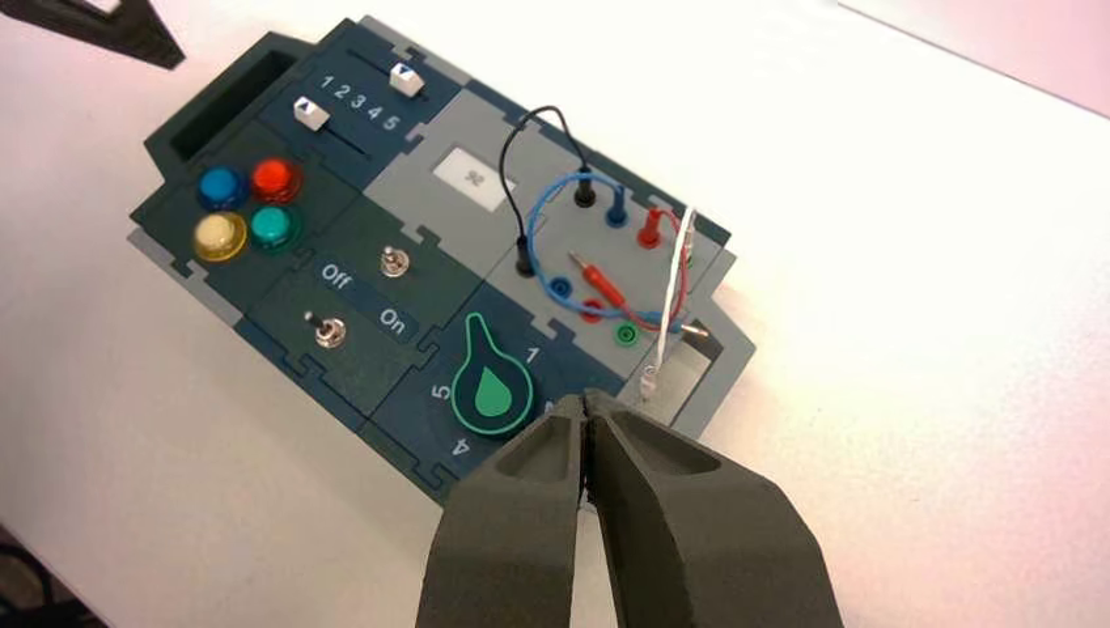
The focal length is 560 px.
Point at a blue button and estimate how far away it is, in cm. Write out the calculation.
Pixel: (221, 190)
Opposite edges: (199, 189), (246, 189)
Apparent size = 246 - 199 = 47 px
Real size ≈ 2.8 cm
Depth = focal length · real size / apparent size = 560 · 2.8 / 47 = 33.4 cm
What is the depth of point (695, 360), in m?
0.35
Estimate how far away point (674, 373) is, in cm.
35.7
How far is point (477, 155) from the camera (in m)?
0.36
